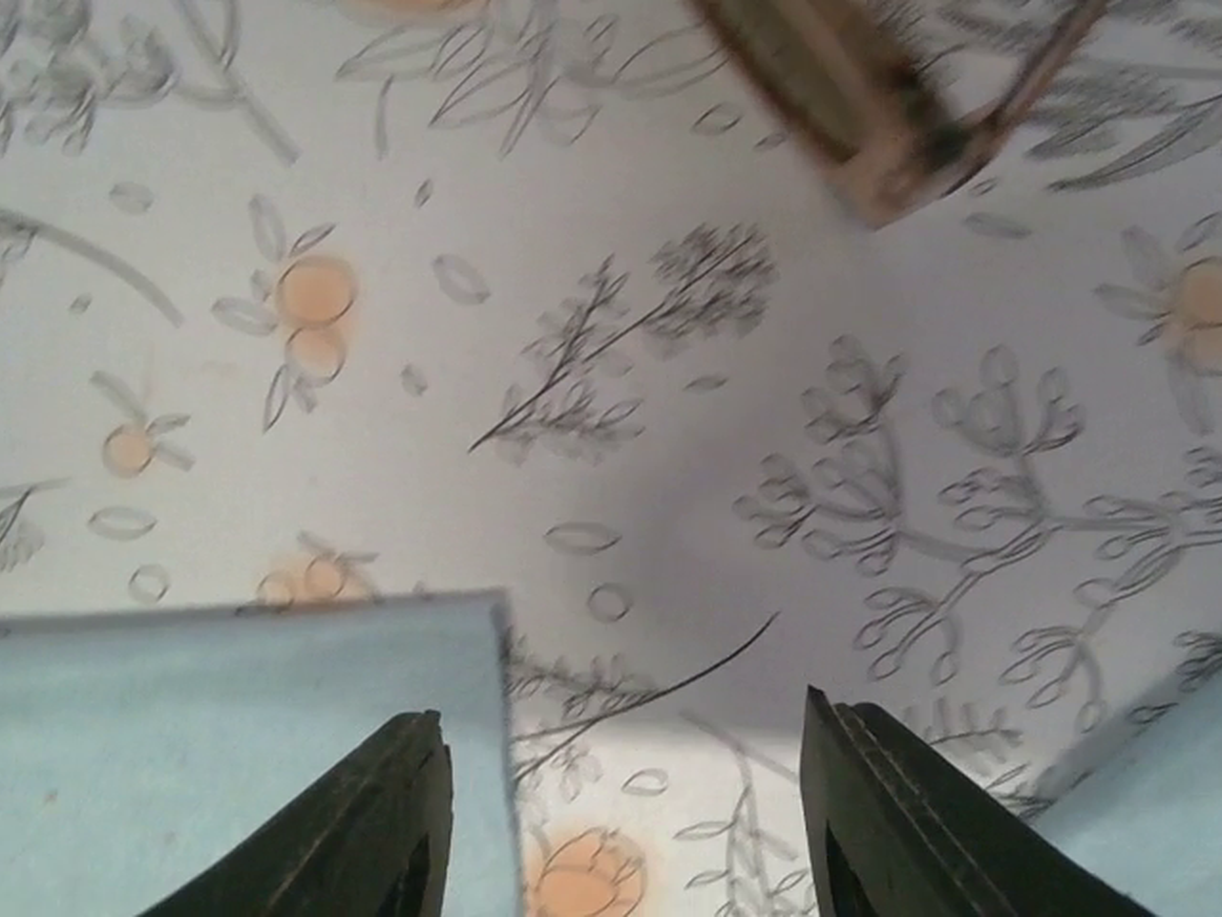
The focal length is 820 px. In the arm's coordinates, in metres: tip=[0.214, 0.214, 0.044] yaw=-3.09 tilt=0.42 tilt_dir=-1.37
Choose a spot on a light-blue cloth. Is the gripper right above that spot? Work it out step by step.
Light-blue cloth: at (52, 763)
Going straight down, the gripper lands at: (661, 669)
Error right in the picture ≈ -0.107 m
Error up in the picture ≈ -0.020 m
Picture right, in the arm's axes = (cos(yaw), sin(yaw)) = (cos(-3.09), sin(-3.09)) = (-0.999, -0.052)
Picture up, in the arm's axes = (-sin(yaw), cos(yaw)) = (0.052, -0.999)
Move = error right · picture right + error up · picture up = -0.107 · (-0.999, -0.052) + (-0.020) · (0.052, -0.999) = (0.106, 0.026) m
New position = tip + move = (0.214, 0.214) + (0.106, 0.026) = (0.320, 0.240) m
Length of the move = √(0.106² + 0.026²) = 0.109 m
Lined up (within 0.02 m)? 0.109 ≥ 0.02, so no
